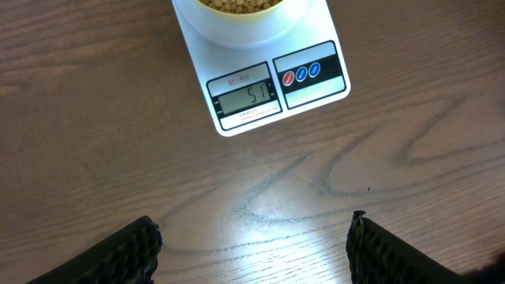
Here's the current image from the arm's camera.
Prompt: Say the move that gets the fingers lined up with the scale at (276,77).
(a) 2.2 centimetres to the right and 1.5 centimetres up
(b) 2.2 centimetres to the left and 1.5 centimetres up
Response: (a)

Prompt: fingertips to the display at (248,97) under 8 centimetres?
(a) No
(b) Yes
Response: (a)

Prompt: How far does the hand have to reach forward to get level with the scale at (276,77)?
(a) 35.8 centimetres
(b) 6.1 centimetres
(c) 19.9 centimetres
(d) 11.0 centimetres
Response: (c)

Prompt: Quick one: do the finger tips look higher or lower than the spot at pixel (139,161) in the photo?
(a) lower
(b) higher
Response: (a)

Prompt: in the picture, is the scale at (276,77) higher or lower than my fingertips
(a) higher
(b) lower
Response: (a)

